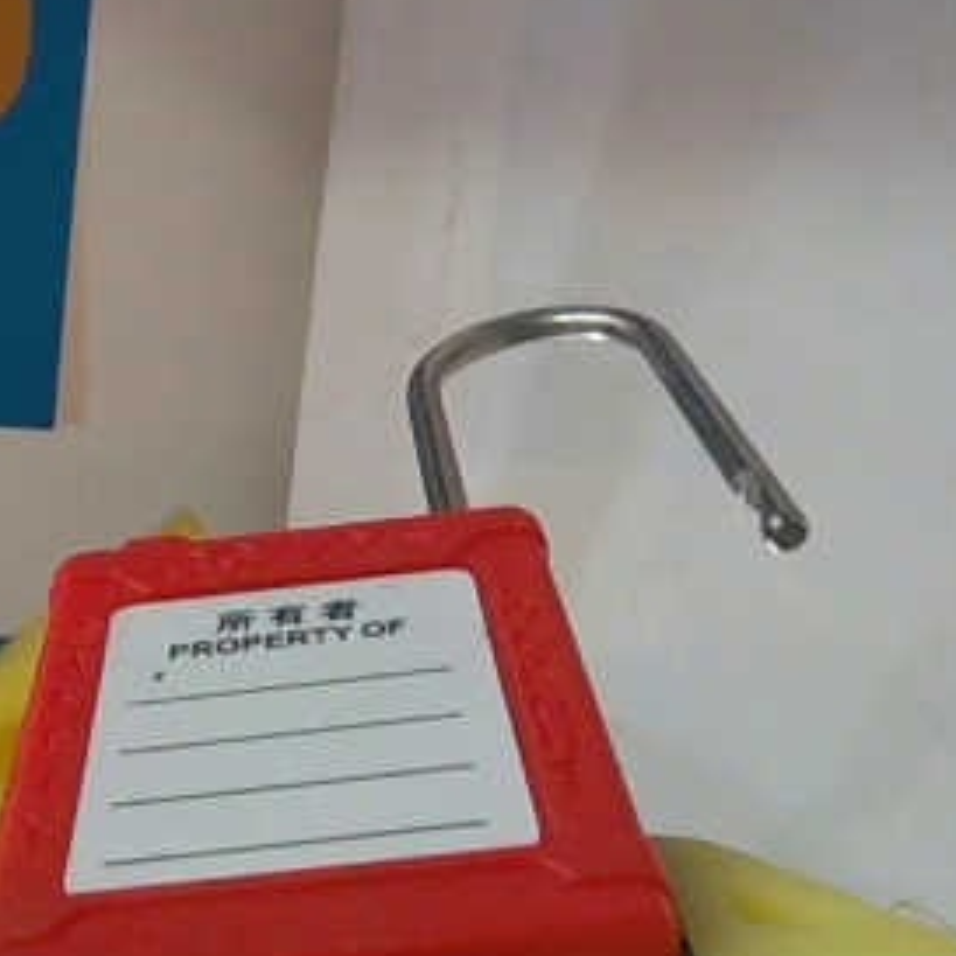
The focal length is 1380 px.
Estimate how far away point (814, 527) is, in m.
0.312
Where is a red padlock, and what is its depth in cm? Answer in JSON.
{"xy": [316, 803], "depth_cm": 8.1}
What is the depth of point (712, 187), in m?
0.364
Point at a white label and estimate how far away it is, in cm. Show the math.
Location: (316, 726)
Opposite edges: (88, 753), (505, 706)
Span in the image = √((505 - 88)² + (753 - 706)²) = 420 px
Physical span ≈ 2.7 cm
Depth = focal length × physical span / span in the image = 1380 × 2.7 / 420 = 8.9 cm
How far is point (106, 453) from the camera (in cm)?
79.2
